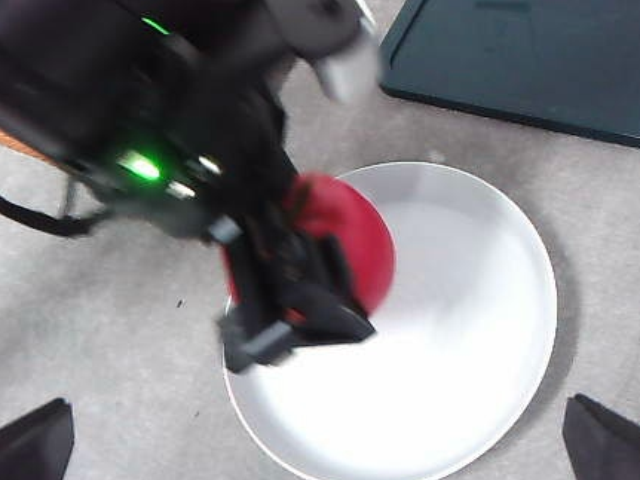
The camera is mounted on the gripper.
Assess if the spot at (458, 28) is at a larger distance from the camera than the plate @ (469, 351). yes
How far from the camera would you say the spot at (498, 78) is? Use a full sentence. From the lens, the spot at (498, 78) is about 41.4 cm away.
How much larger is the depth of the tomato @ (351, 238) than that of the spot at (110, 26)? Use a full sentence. Subtracting the depth of the spot at (110, 26) from that of the tomato @ (351, 238) gives 9.5 cm.
